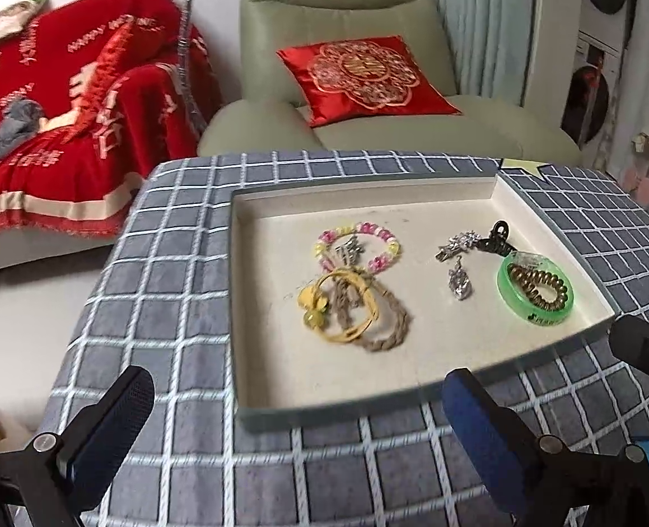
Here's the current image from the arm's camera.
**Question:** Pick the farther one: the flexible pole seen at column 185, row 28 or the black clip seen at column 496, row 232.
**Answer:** The flexible pole.

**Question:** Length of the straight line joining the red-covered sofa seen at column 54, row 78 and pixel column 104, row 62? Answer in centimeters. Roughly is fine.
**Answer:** 59 centimeters.

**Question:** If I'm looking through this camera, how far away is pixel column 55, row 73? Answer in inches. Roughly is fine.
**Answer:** 37 inches.

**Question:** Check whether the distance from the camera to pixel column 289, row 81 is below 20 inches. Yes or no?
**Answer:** No.

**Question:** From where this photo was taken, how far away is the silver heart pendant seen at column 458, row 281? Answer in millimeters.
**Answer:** 258 millimeters.

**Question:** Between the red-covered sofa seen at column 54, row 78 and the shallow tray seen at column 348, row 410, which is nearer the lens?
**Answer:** The shallow tray.

